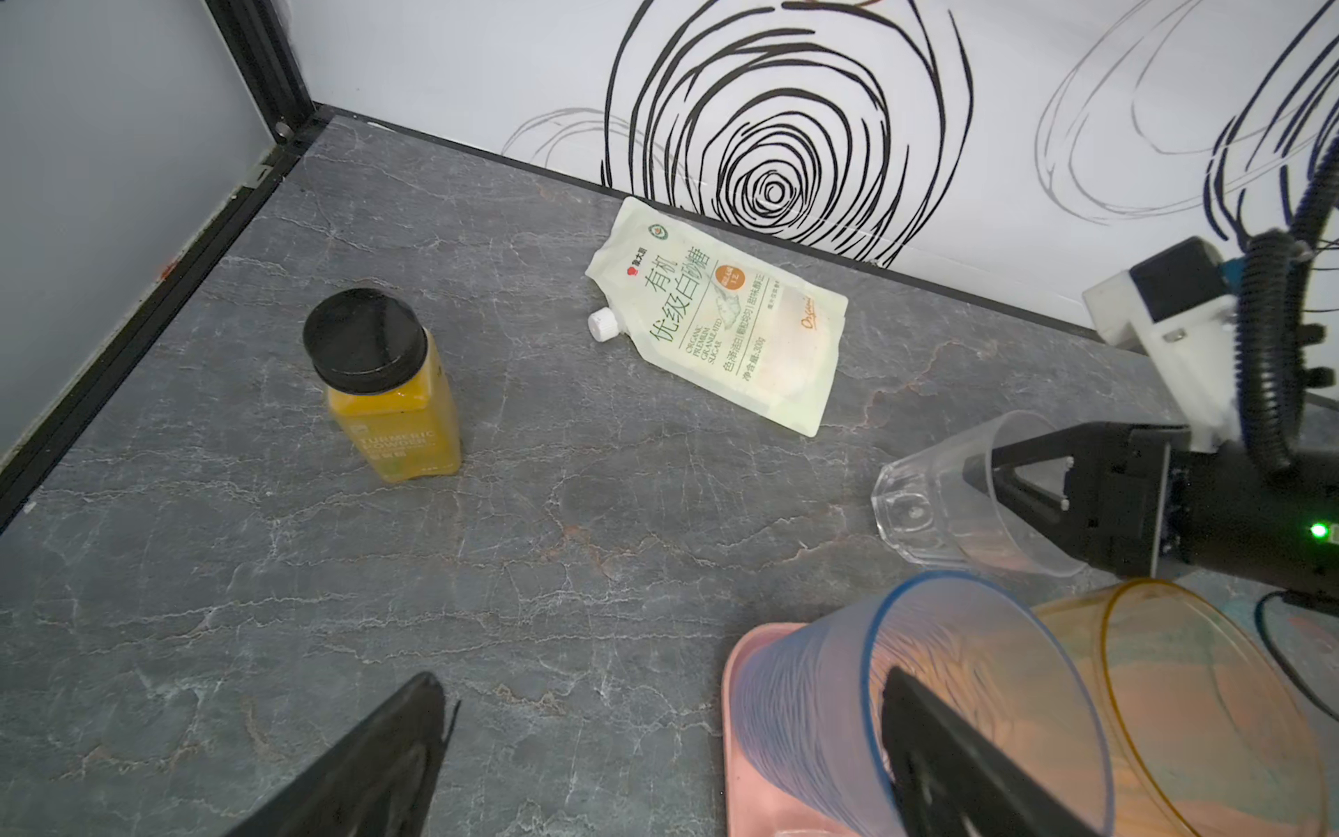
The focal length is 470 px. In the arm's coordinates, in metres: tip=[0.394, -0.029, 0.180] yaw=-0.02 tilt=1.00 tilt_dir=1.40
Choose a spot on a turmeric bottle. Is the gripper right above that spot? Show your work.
Turmeric bottle: pixel (369, 344)
Where the gripper would land: (584, 704)
Gap right in the image: about -0.104 m
Gap up in the image: about 0.120 m
Image right, in the arm's axes = (cos(yaw), sin(yaw)) = (cos(-0.02), sin(-0.02)) = (1.000, -0.020)
Image up, in the arm's axes = (-sin(yaw), cos(yaw)) = (0.020, 1.000)
Move = gap right * image right + gap up * image up = -0.104 * (1.000, -0.020) + 0.120 * (0.020, 1.000) = (-0.102, 0.122) m
Target = tip + move = (0.394, -0.029) + (-0.102, 0.122) = (0.292, 0.093) m
Length of the move = sqrt((-0.102)^2 + 0.122^2) = 0.159 m
Lined up (within 0.02 m)? 0.159 >= 0.02, so no
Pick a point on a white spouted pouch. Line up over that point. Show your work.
White spouted pouch: pixel (727, 321)
Where the gripper would land: (584, 704)
Gap right in the image: about 0.091 m
Gap up in the image: about 0.243 m
Image right, in the arm's axes = (cos(yaw), sin(yaw)) = (cos(-0.02), sin(-0.02)) = (1.000, -0.020)
Image up, in the arm's axes = (-sin(yaw), cos(yaw)) = (0.020, 1.000)
Move = gap right * image right + gap up * image up = 0.091 * (1.000, -0.020) + 0.243 * (0.020, 1.000) = (0.096, 0.241) m
Target = tip + move = (0.394, -0.029) + (0.096, 0.241) = (0.490, 0.212) m
Length of the move = sqrt(0.096^2 + 0.241^2) = 0.259 m
Lined up already (within 0.02 m)? 0.259 >= 0.02, so no
